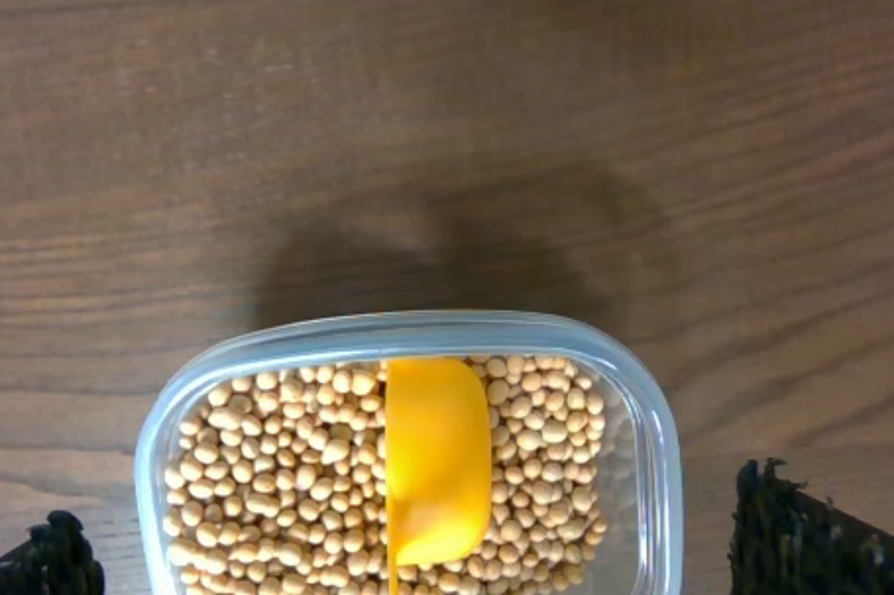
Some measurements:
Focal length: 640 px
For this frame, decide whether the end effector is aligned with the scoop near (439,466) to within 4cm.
no
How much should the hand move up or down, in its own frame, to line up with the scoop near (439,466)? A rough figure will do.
5cm down
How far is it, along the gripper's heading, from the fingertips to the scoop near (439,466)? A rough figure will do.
about 9cm
